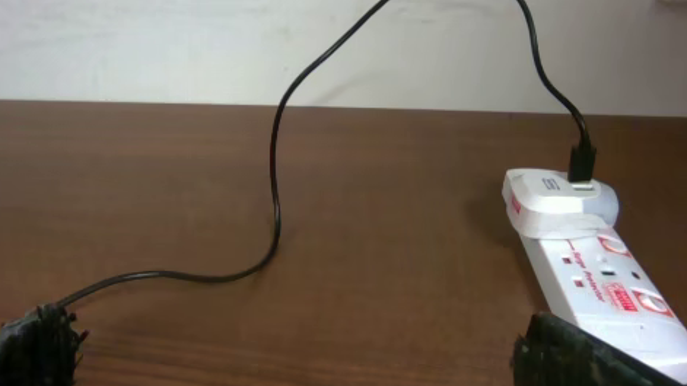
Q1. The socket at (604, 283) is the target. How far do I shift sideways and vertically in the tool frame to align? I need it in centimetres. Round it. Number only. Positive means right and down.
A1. [19, 13]

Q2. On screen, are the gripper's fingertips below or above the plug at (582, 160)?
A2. below

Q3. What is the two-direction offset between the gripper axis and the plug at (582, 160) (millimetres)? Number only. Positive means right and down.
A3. [204, 73]

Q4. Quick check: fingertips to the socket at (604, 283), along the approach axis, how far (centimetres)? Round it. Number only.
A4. 17

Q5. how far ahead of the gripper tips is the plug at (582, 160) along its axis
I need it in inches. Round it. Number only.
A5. 10

